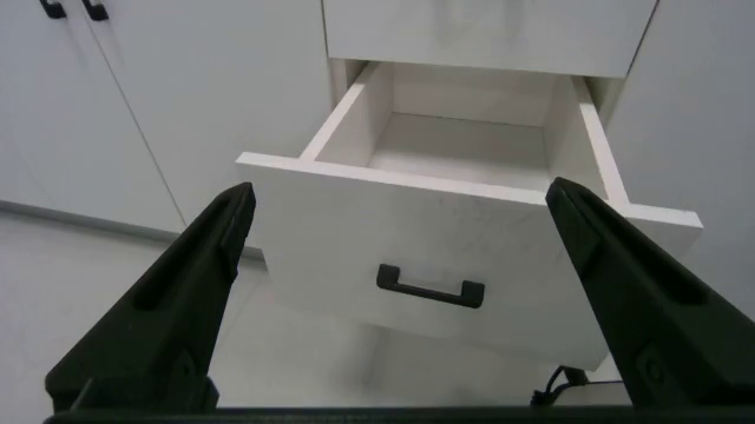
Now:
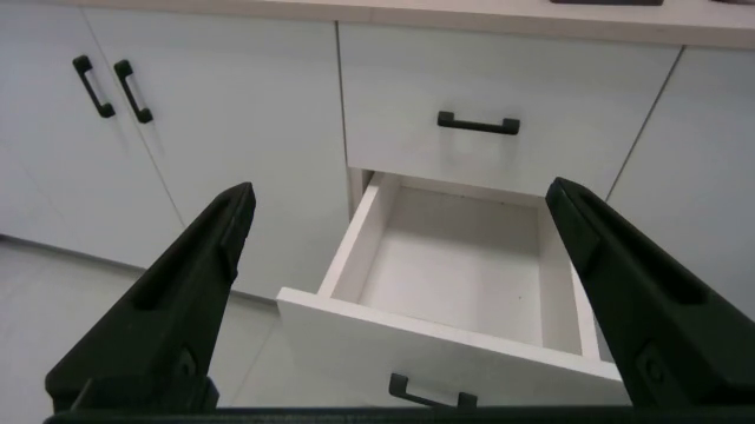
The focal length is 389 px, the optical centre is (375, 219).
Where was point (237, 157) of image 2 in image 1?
[205, 58]
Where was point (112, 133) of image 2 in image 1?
[65, 40]
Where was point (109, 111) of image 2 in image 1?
[58, 12]
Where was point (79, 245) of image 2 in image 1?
[46, 197]
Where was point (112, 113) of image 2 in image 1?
[62, 14]
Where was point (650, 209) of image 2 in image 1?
[684, 78]
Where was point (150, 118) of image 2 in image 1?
[105, 16]
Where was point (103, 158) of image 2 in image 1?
[59, 78]
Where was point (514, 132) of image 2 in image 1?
out of view
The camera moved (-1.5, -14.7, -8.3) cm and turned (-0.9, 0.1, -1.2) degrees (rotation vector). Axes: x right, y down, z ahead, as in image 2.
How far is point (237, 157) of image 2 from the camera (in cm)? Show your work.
In image 1: (205, 58)
Lens distortion: small
Without the rotation = (205, 58) rotated by (0.9, -0.1, 1.2) degrees = (207, 47)
Parallax in y = 47 - 157 = -110 px
Pixels from centre = 47 - 219 = -172 px
Depth = (focal length × move down - pixels from centre × move ahead) / parallax = (389 × (-14.7) - (-172) × (-8.3)) / (-110) = (-5718.3 - 1427.6) / (-110) = -7145.9 / (-110) = 65.0 cm
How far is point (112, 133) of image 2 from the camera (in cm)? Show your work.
In image 1: (65, 40)
Lens distortion: small
Without the rotation = (65, 40) rotated by (0.9, -0.1, 1.2) degrees = (65, 26)
Parallax in y = 26 - 133 = -107 px
Pixels from centre = 26 - 219 = -193 px
Depth = (focal length × move down - pixels from centre × move ahead) / parallax = (389 × (-14.7) - (-193) × (-8.3)) / (-107) = (-5718.3 - 1601.9) / (-107) = -7320.2 / (-107) = 68.4 cm
